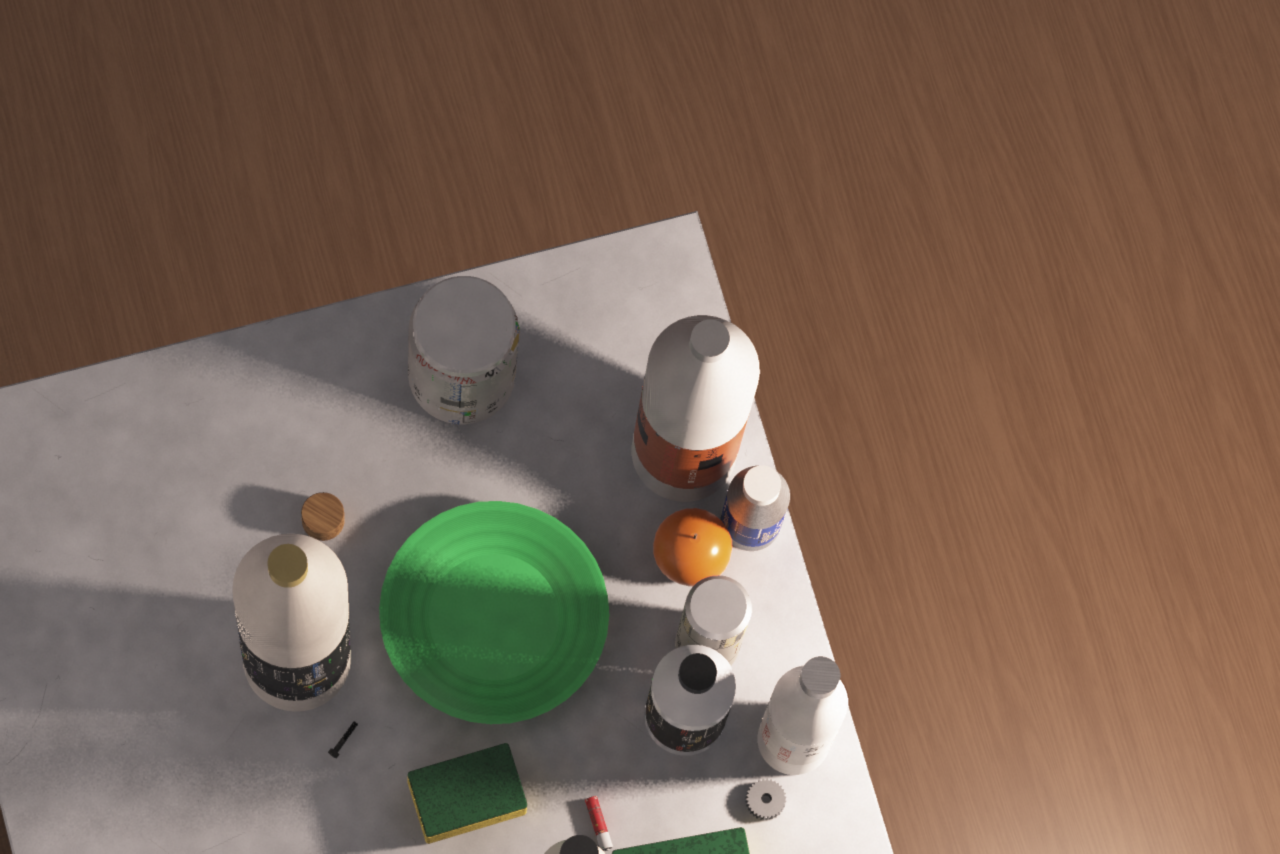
Prompt: Estimate the camera's range to the bolt seen at x=342, y=741. Use m. A rough figure will do. Answer in JSON.
Response: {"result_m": 3.5}

Prompt: Along the viewing direction, how far away is the sponge seen at x=467, y=793 (m)? A rough figure will do. Answer in JSON.
Response: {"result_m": 3.4}

Prompt: Camera distance of the plate seen at x=494, y=612 (m)? A rough figure will do. Answer in JSON.
Response: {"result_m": 3.5}

Prompt: From where this photo was taken, how far away is the cylinder seen at x=322, y=516 (m)? A rough figure will do. Answer in JSON.
Response: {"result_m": 3.5}

Prompt: depth of pixel x=503, y=631
Use m. A rough figure will do. Answer in JSON.
Response: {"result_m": 3.5}

